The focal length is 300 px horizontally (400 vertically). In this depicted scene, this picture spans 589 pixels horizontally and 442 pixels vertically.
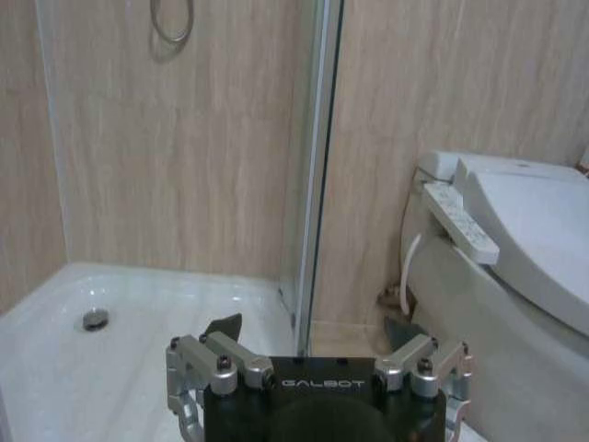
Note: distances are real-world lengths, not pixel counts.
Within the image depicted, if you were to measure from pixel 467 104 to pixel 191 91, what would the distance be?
976 millimetres

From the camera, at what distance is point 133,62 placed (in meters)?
0.961

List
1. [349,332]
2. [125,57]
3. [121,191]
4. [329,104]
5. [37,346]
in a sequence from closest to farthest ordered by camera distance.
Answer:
[329,104]
[37,346]
[125,57]
[121,191]
[349,332]

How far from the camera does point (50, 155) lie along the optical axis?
0.985m

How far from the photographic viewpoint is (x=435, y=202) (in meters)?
0.840

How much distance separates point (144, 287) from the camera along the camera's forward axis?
1.075 m

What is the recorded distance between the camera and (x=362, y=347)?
1157 millimetres

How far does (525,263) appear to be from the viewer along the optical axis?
25.54 inches

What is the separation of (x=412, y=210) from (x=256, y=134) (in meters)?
0.576

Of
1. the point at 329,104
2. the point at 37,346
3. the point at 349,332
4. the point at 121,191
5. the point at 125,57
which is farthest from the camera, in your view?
the point at 349,332

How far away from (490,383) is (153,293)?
1060 mm

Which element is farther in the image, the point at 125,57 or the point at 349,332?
the point at 349,332

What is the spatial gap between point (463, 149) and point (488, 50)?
0.869 ft

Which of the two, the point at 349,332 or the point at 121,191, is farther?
the point at 349,332

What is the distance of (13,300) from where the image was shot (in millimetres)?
879

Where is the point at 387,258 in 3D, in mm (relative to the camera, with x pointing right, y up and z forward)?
(345, -100, 1191)

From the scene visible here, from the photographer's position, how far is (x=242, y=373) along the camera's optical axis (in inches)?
6.07

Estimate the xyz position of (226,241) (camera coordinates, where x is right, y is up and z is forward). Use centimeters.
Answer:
(-27.5, -4.8, 111.7)

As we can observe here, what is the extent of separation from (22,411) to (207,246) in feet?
1.910

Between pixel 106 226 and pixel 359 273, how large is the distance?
954 millimetres

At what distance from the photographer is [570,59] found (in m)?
1.091

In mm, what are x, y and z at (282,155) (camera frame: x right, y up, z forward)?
(-66, 184, 1063)

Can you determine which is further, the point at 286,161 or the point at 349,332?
the point at 349,332
